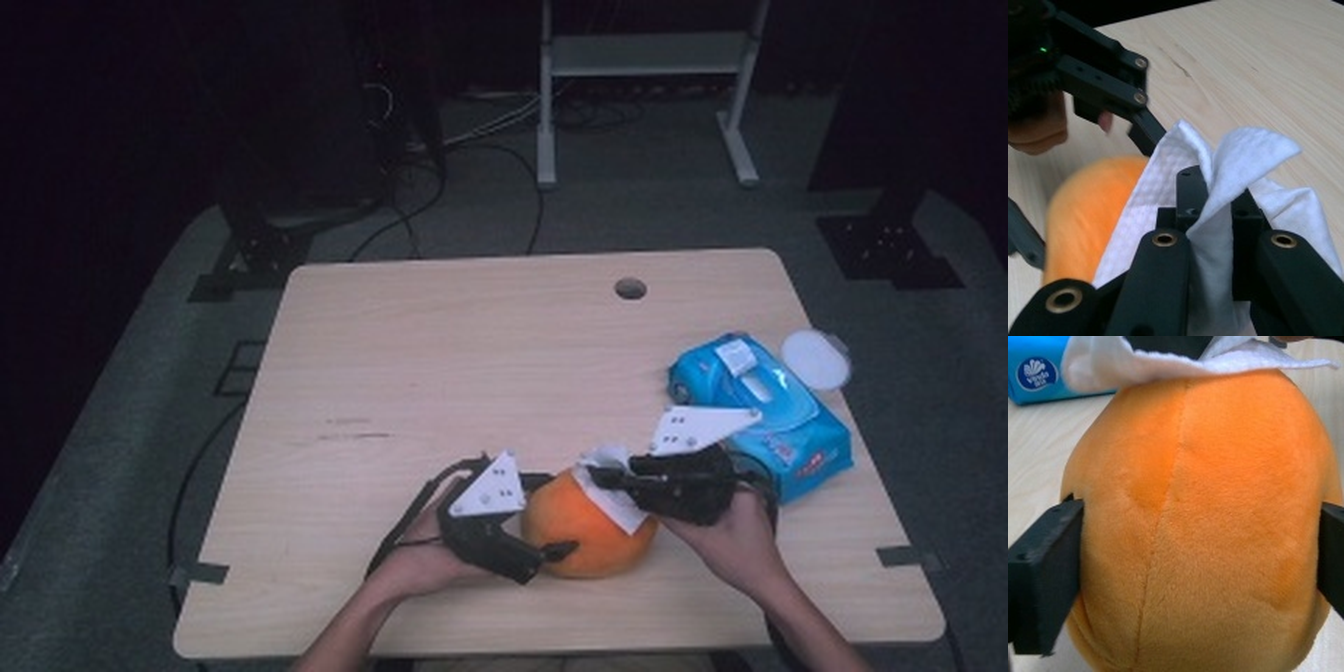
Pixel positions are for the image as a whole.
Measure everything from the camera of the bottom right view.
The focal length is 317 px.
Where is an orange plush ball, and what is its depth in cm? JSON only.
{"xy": [1199, 532], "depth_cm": 7.3}
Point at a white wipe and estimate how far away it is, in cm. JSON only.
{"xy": [1164, 355], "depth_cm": 9.5}
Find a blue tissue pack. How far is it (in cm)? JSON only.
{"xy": [1030, 362], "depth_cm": 27.4}
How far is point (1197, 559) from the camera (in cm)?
7.2
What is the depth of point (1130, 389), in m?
0.09
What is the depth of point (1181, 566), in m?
0.07
